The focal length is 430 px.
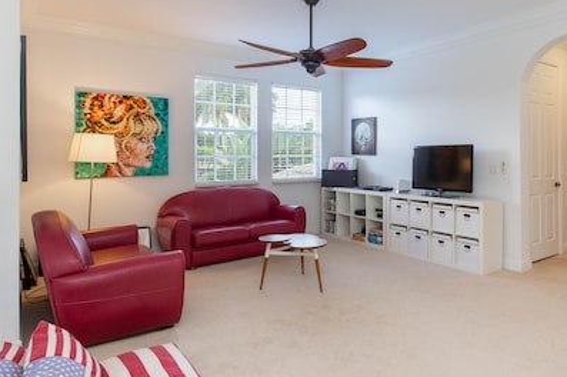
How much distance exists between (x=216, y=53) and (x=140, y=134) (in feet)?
4.69

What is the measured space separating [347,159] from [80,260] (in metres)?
4.12

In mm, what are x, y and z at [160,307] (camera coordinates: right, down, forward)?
(-825, 818, 3253)

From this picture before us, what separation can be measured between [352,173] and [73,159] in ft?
11.4

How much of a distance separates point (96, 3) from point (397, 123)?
12.3 ft

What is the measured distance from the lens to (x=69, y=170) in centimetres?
502

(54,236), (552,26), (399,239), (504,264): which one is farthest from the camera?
(399,239)

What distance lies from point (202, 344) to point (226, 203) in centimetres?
274

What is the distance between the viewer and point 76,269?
308cm

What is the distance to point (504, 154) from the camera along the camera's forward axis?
172 inches

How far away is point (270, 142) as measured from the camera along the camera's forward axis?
6224mm

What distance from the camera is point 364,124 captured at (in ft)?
20.8

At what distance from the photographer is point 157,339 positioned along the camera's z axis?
3.21m

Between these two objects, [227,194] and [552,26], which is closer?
[552,26]

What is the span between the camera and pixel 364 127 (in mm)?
6340

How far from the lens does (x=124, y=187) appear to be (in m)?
5.31

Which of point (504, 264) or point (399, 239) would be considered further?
point (399, 239)

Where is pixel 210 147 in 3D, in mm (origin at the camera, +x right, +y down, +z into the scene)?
(-917, -550, 5854)

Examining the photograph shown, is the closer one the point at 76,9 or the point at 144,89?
the point at 76,9

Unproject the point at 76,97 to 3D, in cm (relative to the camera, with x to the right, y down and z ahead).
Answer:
(-219, -100, 501)

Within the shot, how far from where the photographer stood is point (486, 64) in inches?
176

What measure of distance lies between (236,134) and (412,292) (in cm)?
327

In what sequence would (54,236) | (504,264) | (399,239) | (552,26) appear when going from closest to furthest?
(54,236) < (552,26) < (504,264) < (399,239)
